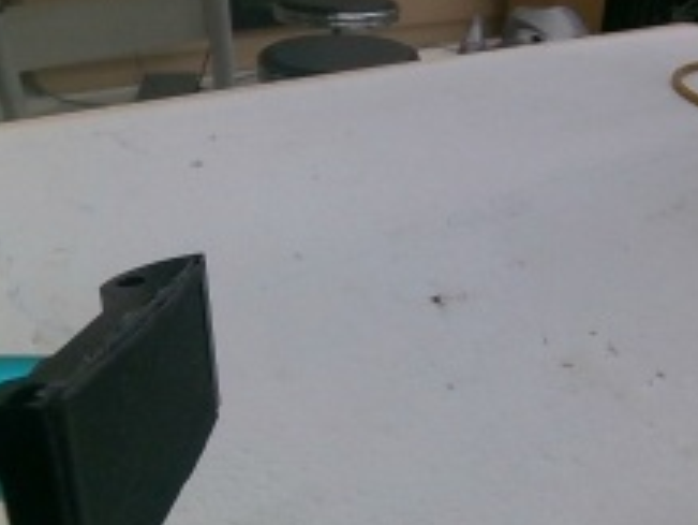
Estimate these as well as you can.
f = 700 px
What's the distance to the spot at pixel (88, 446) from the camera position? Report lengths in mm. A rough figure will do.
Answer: 70 millimeters
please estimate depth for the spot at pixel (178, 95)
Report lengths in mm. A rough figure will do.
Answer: 2363 millimeters
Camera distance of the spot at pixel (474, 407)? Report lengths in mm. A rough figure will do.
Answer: 191 millimeters
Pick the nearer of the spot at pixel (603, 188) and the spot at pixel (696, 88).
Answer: the spot at pixel (603, 188)
